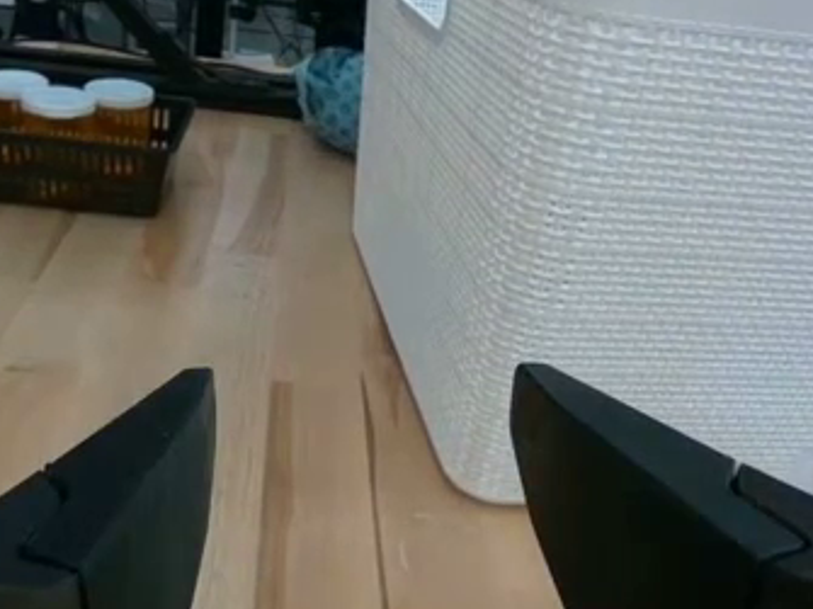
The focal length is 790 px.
(1) Before grasping the white basket near [724, 149], what lateral and vertical alignment move is needed? Roughly is fine.
Solution: 0.10 m to the right and 0.01 m up.
(2) Compute the distance between the fingertips and the small black basket near [10, 168]. Roughly is fine.
Solution: 0.43 m.
(3) If the end effector travels 0.2 m straight along where it's pointed, does it stop short of the white basket near [724, 149]?
Solution: Nope.
